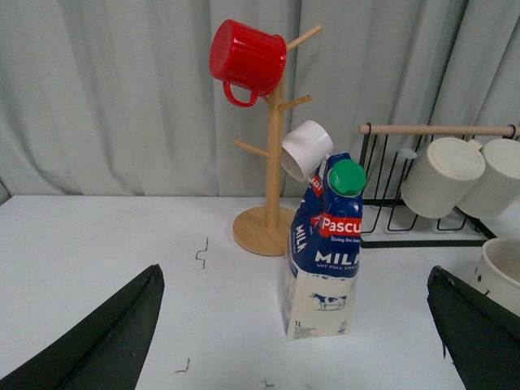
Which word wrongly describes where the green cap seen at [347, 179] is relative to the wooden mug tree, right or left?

left

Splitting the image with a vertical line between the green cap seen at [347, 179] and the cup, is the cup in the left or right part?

left

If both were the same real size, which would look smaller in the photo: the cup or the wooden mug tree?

the wooden mug tree

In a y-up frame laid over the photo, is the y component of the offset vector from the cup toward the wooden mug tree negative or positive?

negative

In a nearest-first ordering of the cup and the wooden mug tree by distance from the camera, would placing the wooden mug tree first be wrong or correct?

wrong

